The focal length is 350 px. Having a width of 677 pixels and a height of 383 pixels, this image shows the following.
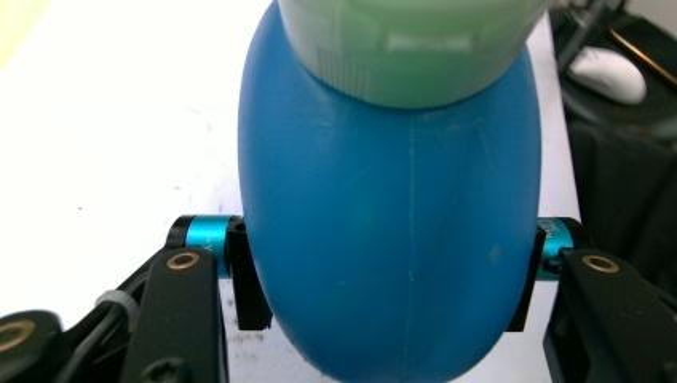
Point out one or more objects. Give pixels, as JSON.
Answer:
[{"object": "pale cap", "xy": [407, 48]}]

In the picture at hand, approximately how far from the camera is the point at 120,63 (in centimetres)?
31.8

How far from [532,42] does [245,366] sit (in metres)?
0.39

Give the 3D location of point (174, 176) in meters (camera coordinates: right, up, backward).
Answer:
(-0.129, 0.012, -0.272)

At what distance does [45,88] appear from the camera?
30.3 cm

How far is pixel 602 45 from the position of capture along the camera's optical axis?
55.2 centimetres

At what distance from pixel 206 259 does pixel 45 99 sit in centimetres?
33.1

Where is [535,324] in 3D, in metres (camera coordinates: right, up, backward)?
(0.135, -0.091, -0.236)

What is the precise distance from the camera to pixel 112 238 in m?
0.25

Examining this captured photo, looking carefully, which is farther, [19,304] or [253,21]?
[253,21]

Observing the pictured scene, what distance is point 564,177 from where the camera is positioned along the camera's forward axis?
284 mm

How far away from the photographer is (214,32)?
0.34 m

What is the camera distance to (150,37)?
0.33 meters

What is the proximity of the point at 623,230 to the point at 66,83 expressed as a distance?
48.6 cm

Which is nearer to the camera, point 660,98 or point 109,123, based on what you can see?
point 109,123

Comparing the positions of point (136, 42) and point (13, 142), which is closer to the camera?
point (13, 142)

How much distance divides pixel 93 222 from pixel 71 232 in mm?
16

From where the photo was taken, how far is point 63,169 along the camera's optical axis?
10.70 inches
